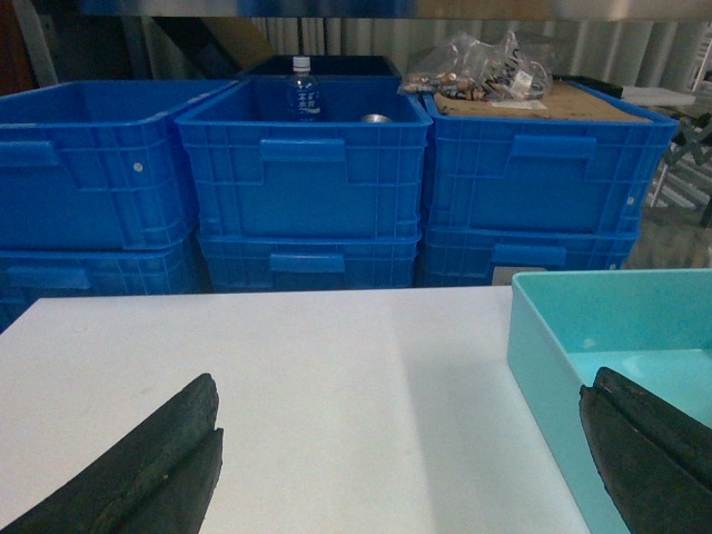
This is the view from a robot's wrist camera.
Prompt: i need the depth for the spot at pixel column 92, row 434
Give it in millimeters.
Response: The spot at pixel column 92, row 434 sits about 399 millimeters away.

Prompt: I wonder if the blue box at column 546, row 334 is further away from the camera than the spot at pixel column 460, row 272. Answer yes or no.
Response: No.

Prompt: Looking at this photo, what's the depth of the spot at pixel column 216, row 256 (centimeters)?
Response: Around 63.4 centimeters.

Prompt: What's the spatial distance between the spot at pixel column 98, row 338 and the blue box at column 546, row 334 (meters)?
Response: roughly 0.476 meters

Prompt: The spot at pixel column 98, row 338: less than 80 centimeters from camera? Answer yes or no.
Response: Yes.

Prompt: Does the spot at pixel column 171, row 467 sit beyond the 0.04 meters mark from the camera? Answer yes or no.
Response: Yes.

